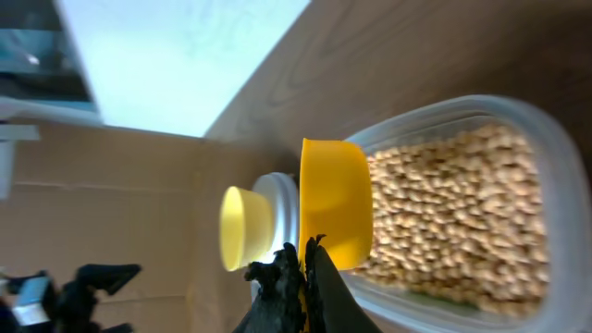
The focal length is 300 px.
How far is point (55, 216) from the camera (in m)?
0.972
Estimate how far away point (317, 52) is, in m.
0.428
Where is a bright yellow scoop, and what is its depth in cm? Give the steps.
Pixel: (336, 192)
Edge pixels: (300, 204), (371, 205)
Span in pixels = √((371 − 300)² + (205 − 204)²) = 71 px
Physical span ≈ 3.1 cm
Depth = focal length × physical span ÷ span in pixels = 300 × 3.1 ÷ 71 = 13.1 cm
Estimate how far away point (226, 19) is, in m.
0.513
